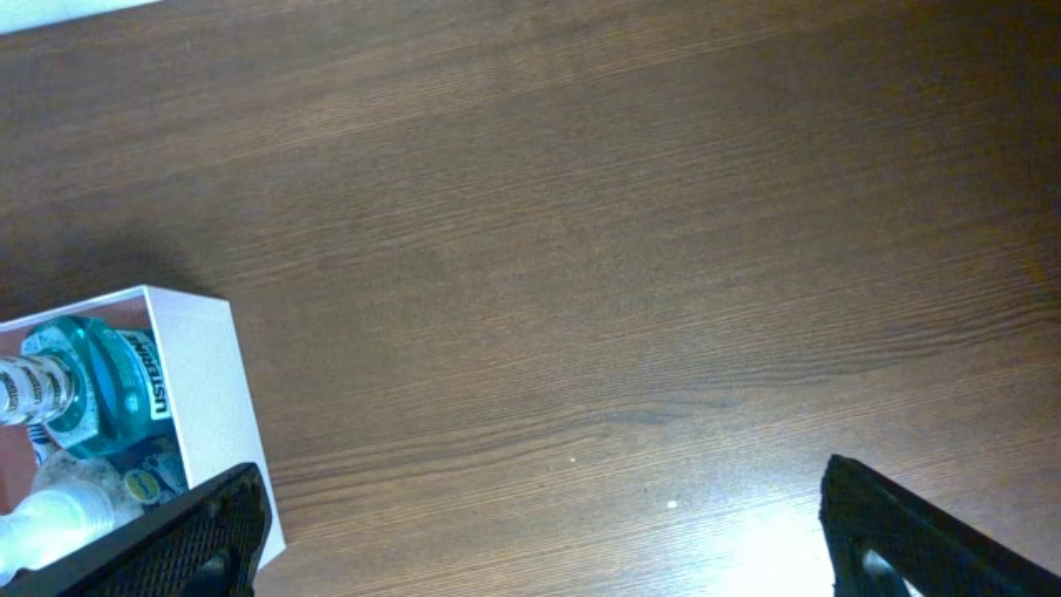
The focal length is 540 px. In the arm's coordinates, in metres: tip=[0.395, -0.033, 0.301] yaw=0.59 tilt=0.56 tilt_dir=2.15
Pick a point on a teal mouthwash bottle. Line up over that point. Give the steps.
Teal mouthwash bottle: at (83, 387)
Where the gripper would land: (523, 398)
Gap right in the image ≈ -0.229 m
Gap up in the image ≈ 0.010 m
Image right, in the arm's axes = (cos(yaw), sin(yaw)) = (cos(0.59), sin(0.59)) = (0.831, 0.556)
Image up, in the arm's axes = (-sin(yaw), cos(yaw)) = (-0.556, 0.831)
Move = gap right × image right + gap up × image up = -0.229 × (0.831, 0.556) + 0.010 × (-0.556, 0.831) = (-0.196, -0.119) m
Goal = tip + move = (0.395, -0.033) + (-0.196, -0.119) = (0.199, -0.152) m
Length of the move = √((-0.196)² + (-0.119)²) = 0.229 m
Lined up before moving (within 0.02 m)? 0.229 ≥ 0.02, so no
